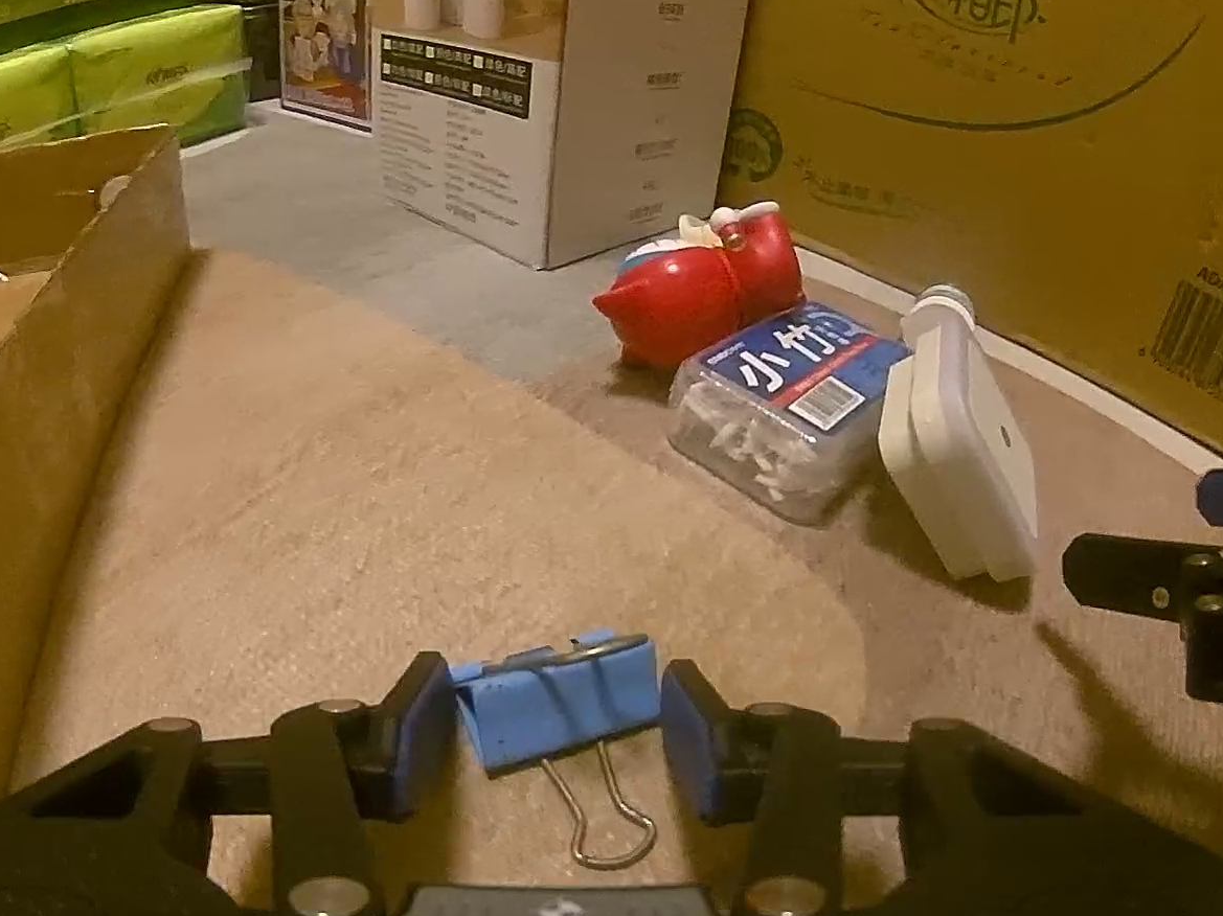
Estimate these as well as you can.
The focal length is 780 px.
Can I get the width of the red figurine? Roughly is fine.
About 3 centimeters, judging by the image.
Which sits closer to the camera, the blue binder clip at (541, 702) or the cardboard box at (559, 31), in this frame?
The blue binder clip.
